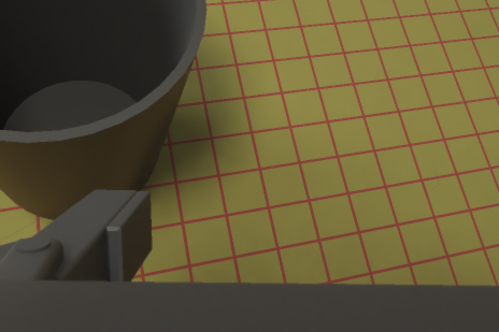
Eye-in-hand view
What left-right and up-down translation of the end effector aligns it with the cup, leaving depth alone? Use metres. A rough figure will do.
0.10 m left and 0.02 m up, then it's aligned.
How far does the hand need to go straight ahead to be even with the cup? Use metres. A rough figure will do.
Around 0.15 m to go.
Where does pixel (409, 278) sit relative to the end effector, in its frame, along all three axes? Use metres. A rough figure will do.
To get to pixel (409, 278): 0.03 m right, 0.08 m down and 0.14 m forward.
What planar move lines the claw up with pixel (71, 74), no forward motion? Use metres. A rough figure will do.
The move is 0.11 m left and 0.00 m up.
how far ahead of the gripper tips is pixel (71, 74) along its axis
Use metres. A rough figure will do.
Roughly 0.16 m ahead of the tips.
